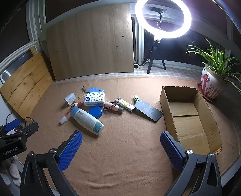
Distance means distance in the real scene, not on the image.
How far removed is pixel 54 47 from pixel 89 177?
27.36 inches

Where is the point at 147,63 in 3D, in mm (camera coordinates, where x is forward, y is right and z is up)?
(572, 180, 275)

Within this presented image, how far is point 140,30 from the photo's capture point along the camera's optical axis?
0.40m

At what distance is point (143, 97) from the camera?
363 mm

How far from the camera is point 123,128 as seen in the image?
28.1 centimetres

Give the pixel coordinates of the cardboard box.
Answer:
[211, 120]

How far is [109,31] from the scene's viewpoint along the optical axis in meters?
0.37

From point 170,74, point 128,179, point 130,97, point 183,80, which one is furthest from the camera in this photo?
point 170,74

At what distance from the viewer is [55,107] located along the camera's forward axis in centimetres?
36.9

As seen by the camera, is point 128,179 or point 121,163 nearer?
point 128,179

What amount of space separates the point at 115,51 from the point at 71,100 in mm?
333

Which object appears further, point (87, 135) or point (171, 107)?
point (171, 107)

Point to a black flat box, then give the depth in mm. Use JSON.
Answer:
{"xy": [148, 110], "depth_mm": 305}

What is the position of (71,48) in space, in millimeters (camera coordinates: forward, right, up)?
(420, -291, 330)

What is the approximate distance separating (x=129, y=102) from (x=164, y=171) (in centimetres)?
26.7

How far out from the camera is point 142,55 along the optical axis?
52.2 cm

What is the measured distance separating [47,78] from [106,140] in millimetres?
622

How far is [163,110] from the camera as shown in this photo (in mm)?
293

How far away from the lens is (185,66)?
543 millimetres
